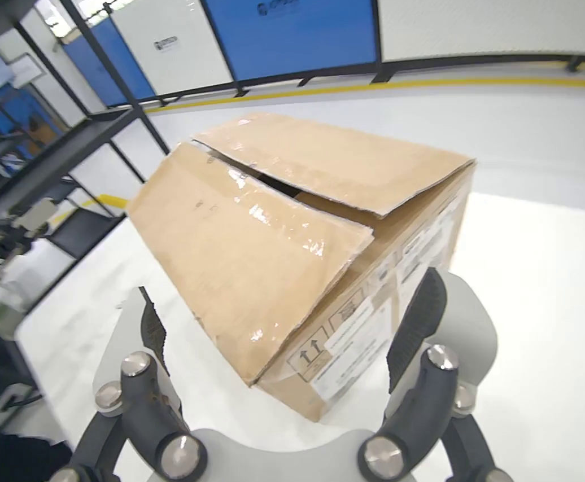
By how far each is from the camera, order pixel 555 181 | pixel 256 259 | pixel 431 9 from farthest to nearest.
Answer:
1. pixel 431 9
2. pixel 555 181
3. pixel 256 259

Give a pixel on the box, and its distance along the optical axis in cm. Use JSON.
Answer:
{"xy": [304, 232], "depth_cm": 19.6}

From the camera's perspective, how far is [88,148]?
72.5cm

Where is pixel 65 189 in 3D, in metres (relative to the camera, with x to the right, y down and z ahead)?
(-1.284, -0.280, 1.515)

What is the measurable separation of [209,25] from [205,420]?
3166 millimetres

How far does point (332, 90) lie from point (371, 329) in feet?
8.29

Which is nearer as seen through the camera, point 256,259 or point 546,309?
point 256,259

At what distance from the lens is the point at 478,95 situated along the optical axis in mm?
1695

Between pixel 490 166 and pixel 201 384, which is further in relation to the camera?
pixel 490 166

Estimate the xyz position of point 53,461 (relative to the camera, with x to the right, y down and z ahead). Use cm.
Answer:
(-63.0, 58.0, 63.4)

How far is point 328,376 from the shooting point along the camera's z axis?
8.92 inches

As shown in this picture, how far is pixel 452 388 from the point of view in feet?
0.22

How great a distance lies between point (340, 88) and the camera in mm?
2347

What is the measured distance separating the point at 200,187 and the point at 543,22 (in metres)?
2.32

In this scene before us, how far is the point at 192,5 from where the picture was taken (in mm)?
2431

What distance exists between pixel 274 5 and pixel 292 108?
77.6cm

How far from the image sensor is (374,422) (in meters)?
0.26

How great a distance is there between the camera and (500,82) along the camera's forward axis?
1.72 meters
